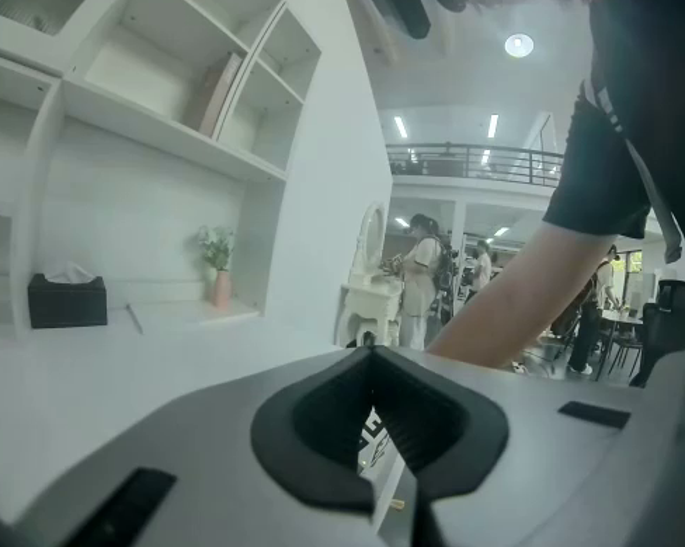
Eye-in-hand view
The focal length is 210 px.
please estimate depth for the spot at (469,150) 419.1 cm or so.
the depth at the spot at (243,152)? 56.6 cm.
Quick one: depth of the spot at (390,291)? About 205.6 cm from the camera.
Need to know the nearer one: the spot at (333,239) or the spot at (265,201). the spot at (265,201)
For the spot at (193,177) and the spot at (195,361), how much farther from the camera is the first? The spot at (193,177) sits 21.2 cm further back.
